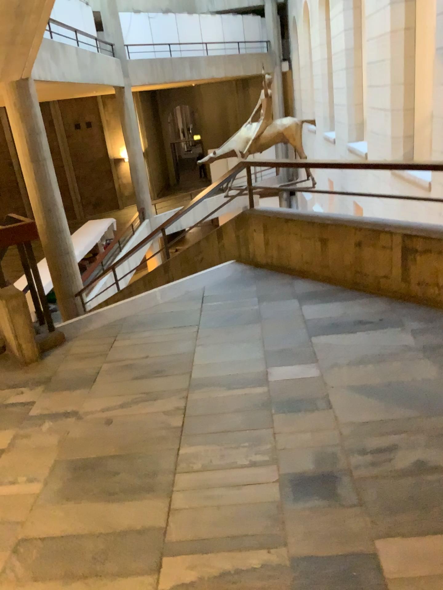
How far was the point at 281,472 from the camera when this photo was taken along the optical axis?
2.09 meters

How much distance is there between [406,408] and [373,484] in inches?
21.5

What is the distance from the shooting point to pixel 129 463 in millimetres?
2270

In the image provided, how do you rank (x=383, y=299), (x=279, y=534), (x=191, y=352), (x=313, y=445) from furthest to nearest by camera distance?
(x=383, y=299) > (x=191, y=352) > (x=313, y=445) > (x=279, y=534)

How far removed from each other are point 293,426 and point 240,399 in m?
0.38

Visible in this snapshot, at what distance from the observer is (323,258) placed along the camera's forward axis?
4.03 metres

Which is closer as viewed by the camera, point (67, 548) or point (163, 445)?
point (67, 548)

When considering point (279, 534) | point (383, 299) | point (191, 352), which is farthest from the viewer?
point (383, 299)

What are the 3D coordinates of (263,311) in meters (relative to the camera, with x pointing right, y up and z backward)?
(0.31, -0.17, -3.64)

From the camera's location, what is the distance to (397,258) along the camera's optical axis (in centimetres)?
351

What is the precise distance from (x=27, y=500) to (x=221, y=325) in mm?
1739

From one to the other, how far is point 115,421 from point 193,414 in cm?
42

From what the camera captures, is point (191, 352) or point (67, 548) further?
point (191, 352)

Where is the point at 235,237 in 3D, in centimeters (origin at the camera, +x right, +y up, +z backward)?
(15, 50, -483)

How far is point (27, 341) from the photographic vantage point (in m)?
3.28

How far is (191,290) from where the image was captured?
423cm

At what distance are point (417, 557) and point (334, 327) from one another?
1.73 metres

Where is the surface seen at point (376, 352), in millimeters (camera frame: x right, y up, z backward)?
(908, -374, -2879)

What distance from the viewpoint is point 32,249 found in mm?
3281

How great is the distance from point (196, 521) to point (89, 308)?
8.25 feet

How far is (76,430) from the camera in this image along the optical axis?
2.56m

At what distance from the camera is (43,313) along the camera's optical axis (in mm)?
3465
